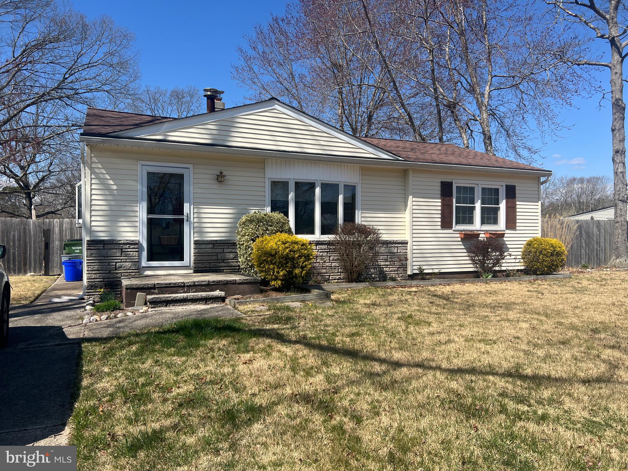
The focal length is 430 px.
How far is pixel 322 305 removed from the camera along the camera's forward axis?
7.40 metres

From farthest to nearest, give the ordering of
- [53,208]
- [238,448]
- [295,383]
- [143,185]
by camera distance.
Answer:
[53,208]
[143,185]
[295,383]
[238,448]

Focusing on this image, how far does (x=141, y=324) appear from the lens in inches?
231

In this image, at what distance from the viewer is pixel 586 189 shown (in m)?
57.0

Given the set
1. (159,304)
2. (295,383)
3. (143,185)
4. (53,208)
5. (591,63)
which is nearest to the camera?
(295,383)

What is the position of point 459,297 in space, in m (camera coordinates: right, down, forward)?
(2.90, 1.23, 8.56)

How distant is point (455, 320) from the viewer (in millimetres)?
6391

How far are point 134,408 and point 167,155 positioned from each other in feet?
20.8

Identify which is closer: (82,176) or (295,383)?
(295,383)

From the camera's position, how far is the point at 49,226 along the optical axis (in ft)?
47.4

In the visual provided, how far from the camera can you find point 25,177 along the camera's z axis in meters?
23.7

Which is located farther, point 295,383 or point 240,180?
point 240,180

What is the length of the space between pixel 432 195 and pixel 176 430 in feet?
31.7

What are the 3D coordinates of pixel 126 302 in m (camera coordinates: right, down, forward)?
(-3.18, 1.14, 7.27)

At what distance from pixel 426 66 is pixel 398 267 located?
41.0 ft

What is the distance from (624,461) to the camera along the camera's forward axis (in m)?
2.58

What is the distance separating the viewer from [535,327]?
5.98 metres

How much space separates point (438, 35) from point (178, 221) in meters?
15.6

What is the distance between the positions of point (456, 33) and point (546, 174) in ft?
30.3

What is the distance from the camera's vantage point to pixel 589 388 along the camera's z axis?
146 inches

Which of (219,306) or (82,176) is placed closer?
(219,306)

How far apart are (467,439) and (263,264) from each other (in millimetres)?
5533

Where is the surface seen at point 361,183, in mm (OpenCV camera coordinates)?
(1175, -1275, 10633)
